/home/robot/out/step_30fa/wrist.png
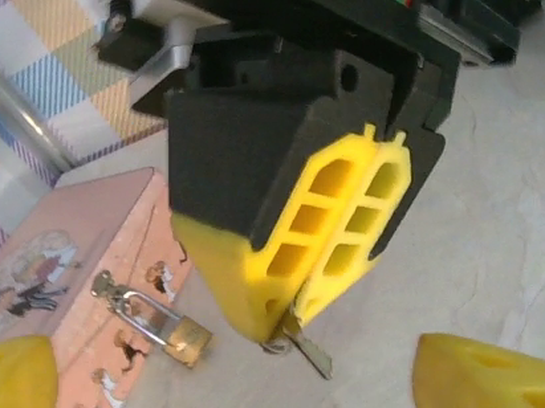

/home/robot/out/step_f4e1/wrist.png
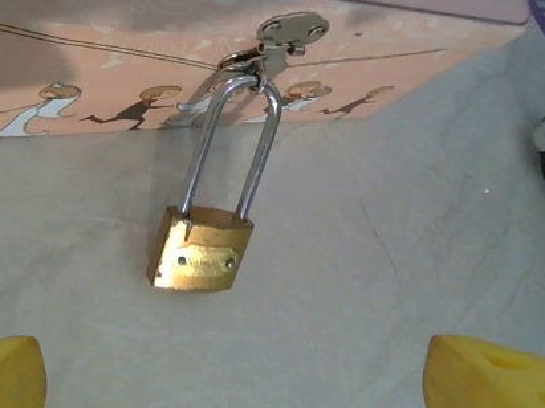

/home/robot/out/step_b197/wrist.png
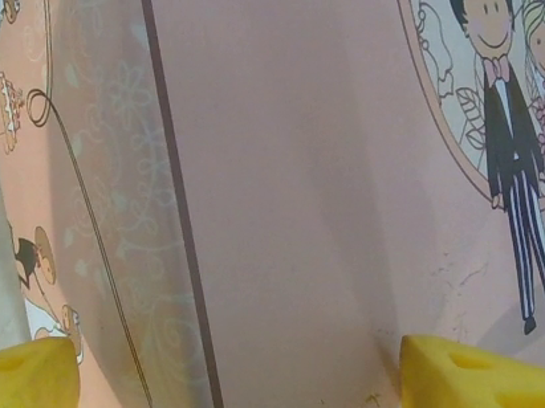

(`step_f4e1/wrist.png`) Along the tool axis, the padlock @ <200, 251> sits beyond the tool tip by 6.9 centimeters.
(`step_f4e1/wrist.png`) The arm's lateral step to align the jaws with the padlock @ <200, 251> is 1.0 centimeters left.
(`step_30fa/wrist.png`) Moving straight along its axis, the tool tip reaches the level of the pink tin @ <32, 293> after 25.8 centimeters.
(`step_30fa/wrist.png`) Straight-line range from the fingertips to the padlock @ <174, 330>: 30.3 centimeters.
